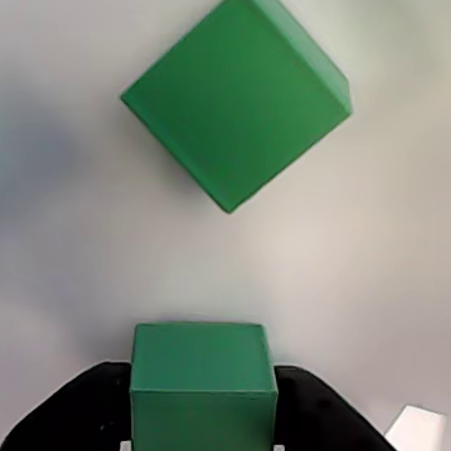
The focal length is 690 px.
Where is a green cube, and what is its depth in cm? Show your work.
Position in the image: (245, 93)
Opposite edges: (186, 35), (296, 156)
Apparent size = √((296 − 186)² + (156 − 35)²) = 164 px
Actual size ≈ 1.9 cm
Distance from the camera = focal length × actual size ÷ apparent size = 690 × 1.9 ÷ 164 = 8.0 cm
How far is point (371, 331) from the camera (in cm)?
10.4
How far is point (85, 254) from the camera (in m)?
0.110
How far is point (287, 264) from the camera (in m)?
0.103
